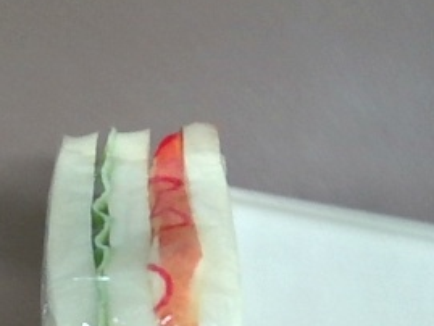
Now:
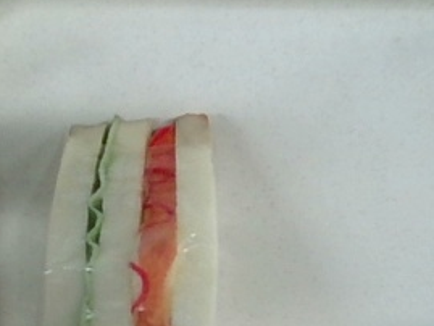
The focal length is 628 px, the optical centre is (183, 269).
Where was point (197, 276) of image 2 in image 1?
moved
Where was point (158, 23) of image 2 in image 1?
[277, 225]
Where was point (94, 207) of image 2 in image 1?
moved
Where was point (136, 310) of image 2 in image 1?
moved
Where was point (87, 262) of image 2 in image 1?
moved
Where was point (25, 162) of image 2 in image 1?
hidden
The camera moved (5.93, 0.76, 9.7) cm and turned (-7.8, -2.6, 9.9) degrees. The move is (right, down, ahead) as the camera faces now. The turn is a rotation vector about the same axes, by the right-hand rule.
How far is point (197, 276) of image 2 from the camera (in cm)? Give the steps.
Match in image 1: it moved, so can't triangulate
Estimated depth ≈ 17.4 cm
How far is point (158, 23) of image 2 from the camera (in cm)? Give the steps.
Match in image 1: (277, 225)
Lens distortion: small
Without the rotation = (277, 225) rotated by (7.8, 2.6, -9.9) degrees = (292, 119)
Shift in x = 292 - 158 = 134 px
Pixels from centre = 292 - 183 = 109 px
Depth = (focal length · move right - pixels from centre · move ahead) / shift = (628 · 5.93 - 109 · 9.7) / 134 = (3724.04 - 1057.3) / 134 = 2666.74 / 134 = 19.9 cm
